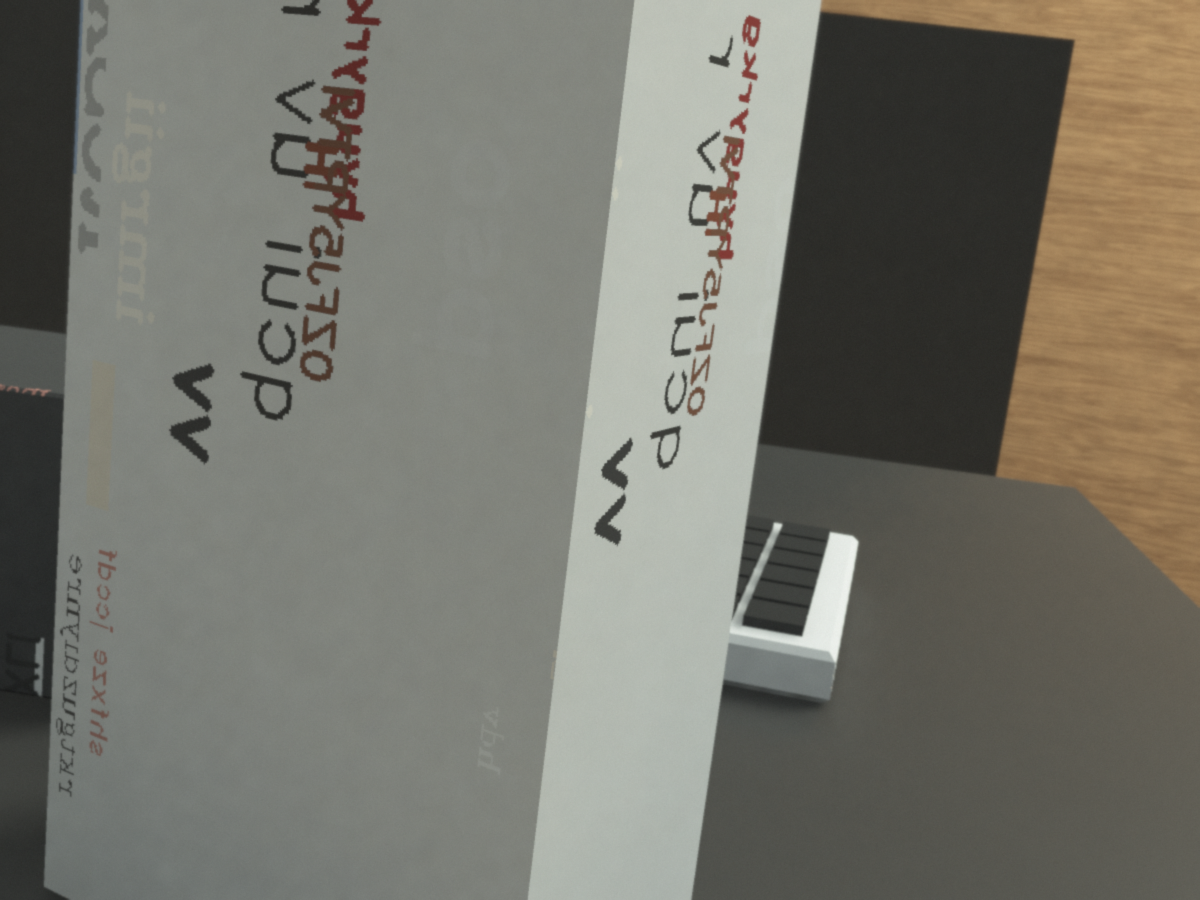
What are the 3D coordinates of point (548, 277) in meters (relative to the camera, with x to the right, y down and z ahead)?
(-0.006, -0.021, 0.170)

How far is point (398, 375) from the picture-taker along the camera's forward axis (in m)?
0.183

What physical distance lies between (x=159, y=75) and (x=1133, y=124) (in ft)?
10.207

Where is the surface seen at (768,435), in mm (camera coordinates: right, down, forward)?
(115, -10, 952)

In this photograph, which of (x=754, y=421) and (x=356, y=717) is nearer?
(x=356, y=717)

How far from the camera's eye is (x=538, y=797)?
0.592 ft

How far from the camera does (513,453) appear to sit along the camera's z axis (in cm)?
17.6

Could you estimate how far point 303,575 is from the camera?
195 mm

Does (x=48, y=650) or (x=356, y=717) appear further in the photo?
(x=48, y=650)

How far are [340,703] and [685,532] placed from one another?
0.180 feet

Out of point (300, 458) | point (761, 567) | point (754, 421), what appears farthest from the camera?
point (761, 567)

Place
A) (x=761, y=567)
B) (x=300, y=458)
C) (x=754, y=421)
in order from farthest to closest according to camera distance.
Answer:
(x=761, y=567) > (x=754, y=421) > (x=300, y=458)

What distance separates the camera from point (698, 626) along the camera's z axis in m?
0.217

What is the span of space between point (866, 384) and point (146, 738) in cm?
77.0

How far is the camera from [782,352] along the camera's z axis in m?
0.940

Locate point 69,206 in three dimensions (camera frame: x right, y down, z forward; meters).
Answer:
(-0.370, -0.170, 0.975)

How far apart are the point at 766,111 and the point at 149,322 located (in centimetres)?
9.4

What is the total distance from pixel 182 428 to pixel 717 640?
8.9cm

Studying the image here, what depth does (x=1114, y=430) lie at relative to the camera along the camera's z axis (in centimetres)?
310.2

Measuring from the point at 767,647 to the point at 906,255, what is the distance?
24.06 inches

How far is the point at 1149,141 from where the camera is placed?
2988 millimetres

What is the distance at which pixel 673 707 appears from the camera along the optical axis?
214 millimetres

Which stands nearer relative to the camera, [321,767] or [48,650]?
[321,767]
